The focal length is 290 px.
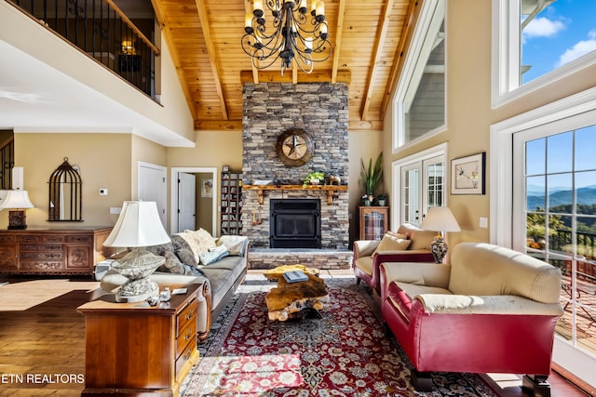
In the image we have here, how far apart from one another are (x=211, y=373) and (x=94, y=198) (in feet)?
15.0

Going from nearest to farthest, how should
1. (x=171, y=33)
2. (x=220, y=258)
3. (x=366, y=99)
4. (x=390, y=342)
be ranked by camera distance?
(x=390, y=342) → (x=220, y=258) → (x=171, y=33) → (x=366, y=99)

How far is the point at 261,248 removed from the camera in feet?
19.3

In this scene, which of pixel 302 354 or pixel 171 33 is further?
pixel 171 33

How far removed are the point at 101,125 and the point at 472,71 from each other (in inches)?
227

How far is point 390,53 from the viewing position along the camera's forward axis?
219 inches

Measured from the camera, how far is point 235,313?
133 inches

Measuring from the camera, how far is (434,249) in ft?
11.3

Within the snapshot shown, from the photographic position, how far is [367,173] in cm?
679

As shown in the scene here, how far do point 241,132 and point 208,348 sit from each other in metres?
5.29

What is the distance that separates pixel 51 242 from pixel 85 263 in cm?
63

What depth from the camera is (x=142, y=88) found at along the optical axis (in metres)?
5.67

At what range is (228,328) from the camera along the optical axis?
302 cm

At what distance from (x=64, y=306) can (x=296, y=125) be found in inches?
185

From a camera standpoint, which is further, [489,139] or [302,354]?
[489,139]

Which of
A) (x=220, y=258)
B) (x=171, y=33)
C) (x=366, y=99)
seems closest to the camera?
(x=220, y=258)

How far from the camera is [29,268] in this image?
4711mm

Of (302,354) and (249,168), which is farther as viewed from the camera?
(249,168)

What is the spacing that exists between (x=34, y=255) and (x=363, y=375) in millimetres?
5375

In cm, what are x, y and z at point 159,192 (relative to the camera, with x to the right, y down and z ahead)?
(-313, -13, 656)

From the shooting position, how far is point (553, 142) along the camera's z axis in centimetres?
244

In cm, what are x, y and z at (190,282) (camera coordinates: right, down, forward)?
(-95, 74, 256)

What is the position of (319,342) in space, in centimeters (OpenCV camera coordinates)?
(21, 136, 274)
